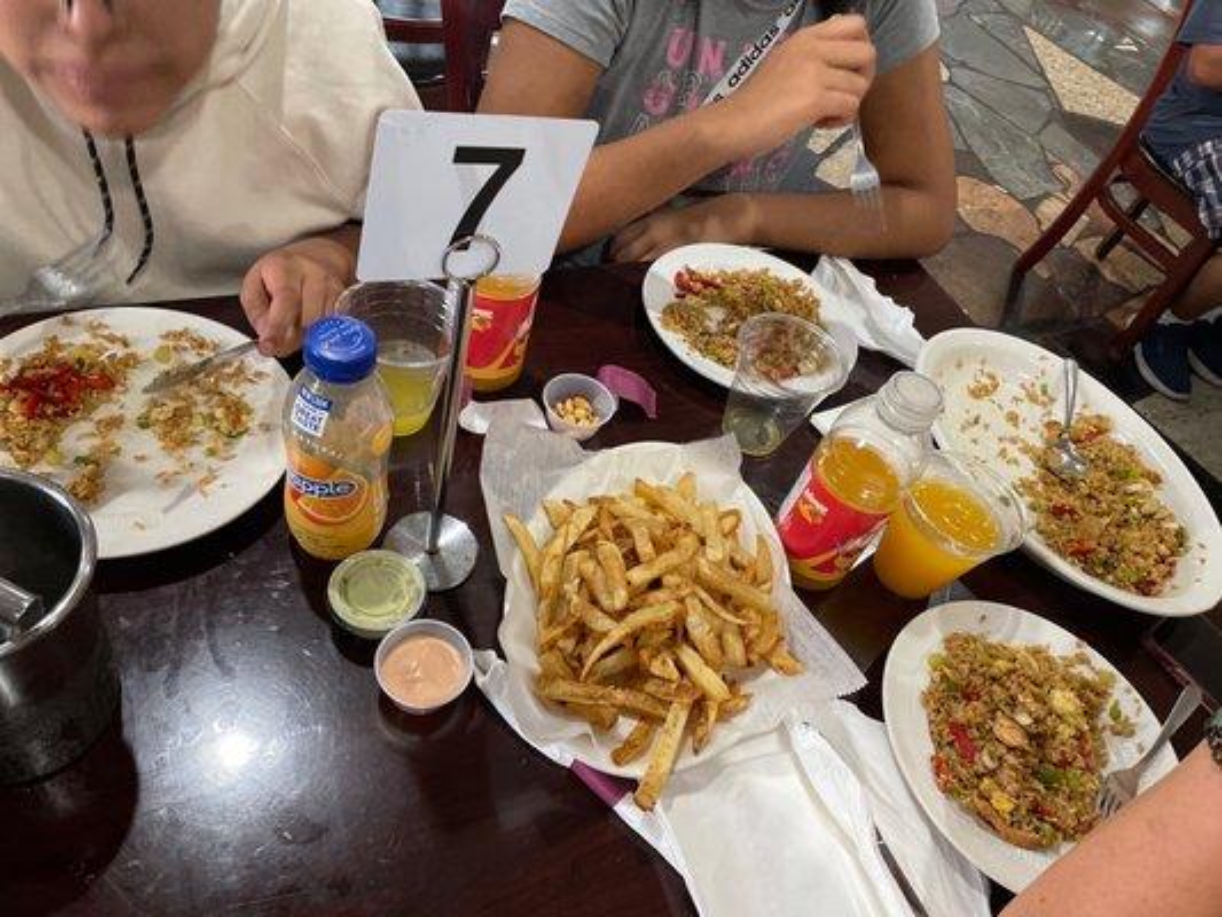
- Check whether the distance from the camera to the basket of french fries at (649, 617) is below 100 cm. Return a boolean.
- True
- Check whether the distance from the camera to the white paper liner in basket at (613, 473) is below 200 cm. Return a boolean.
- True
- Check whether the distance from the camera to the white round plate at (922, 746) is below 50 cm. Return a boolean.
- False
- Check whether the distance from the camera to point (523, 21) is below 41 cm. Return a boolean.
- False
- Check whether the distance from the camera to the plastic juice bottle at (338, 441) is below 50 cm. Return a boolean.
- False
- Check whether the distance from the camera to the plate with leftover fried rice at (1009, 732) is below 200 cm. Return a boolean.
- True
